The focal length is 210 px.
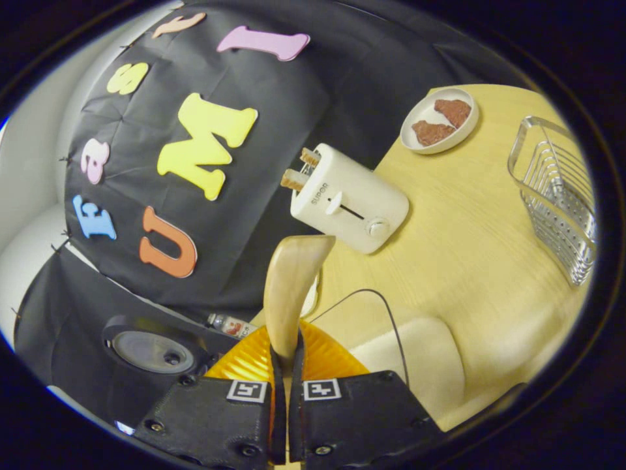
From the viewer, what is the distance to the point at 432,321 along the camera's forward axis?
0.620ft

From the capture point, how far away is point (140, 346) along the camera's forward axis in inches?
10.64

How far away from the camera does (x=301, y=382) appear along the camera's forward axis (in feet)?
0.211

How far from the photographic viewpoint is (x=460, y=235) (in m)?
0.221

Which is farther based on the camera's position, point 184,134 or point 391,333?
point 184,134

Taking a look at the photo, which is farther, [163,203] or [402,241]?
[163,203]

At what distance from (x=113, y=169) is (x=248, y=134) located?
2.105 ft

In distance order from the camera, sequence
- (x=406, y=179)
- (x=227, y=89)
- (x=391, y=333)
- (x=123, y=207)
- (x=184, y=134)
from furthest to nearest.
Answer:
(x=123, y=207) > (x=184, y=134) > (x=227, y=89) > (x=406, y=179) > (x=391, y=333)

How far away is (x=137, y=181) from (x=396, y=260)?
0.897 m

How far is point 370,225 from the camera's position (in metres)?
0.308

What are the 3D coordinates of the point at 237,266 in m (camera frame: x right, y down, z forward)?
(-0.280, 0.136, 0.739)

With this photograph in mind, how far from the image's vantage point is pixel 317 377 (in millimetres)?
71

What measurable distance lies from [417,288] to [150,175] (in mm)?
870

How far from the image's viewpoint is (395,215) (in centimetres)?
30.0

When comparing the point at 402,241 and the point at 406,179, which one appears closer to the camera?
the point at 402,241

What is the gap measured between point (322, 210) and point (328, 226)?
0.033 m

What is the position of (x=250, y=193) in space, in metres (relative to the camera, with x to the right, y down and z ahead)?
(-0.194, -0.149, 0.623)

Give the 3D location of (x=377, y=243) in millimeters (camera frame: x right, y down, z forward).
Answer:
(106, 15, 333)

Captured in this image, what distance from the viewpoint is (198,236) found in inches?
27.00

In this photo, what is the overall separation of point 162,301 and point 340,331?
3.223ft

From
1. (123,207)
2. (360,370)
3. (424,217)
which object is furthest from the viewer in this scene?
(123,207)

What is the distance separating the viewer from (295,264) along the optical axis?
9.4 cm

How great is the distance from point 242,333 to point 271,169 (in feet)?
1.826
